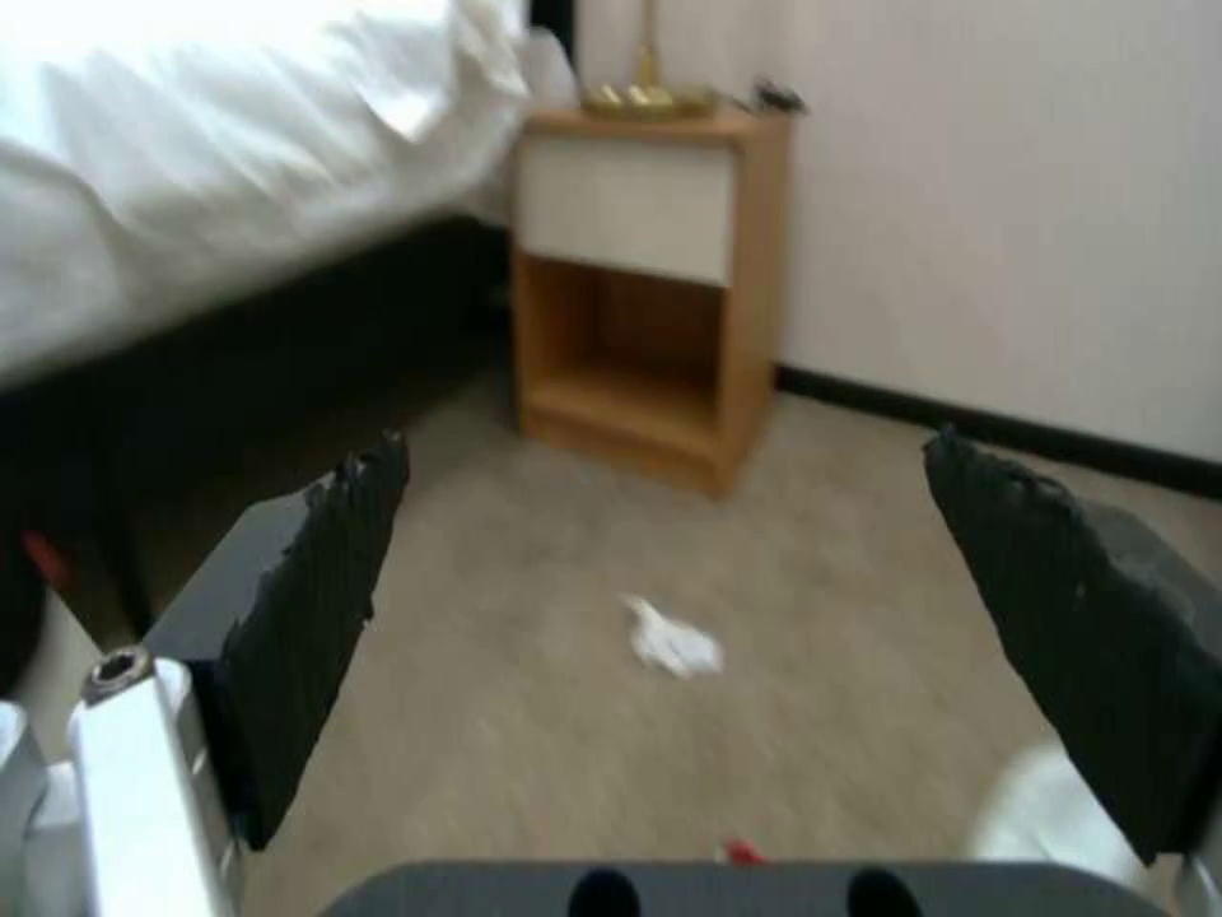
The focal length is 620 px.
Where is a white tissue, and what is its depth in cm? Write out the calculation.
Position in the image: (672, 641)
Edge pixels: (633, 624), (720, 671)
Apparent size = √((720 − 633)² + (671 − 624)²) = 99 px
Real size ≈ 11.8 cm
Distance from the camera = focal length × real size ÷ apparent size = 620 × 11.8 ÷ 99 = 73.9 cm
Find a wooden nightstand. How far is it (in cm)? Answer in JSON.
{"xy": [637, 293], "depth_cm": 129.5}
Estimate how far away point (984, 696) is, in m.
0.715
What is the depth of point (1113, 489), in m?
1.034
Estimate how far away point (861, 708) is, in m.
0.704
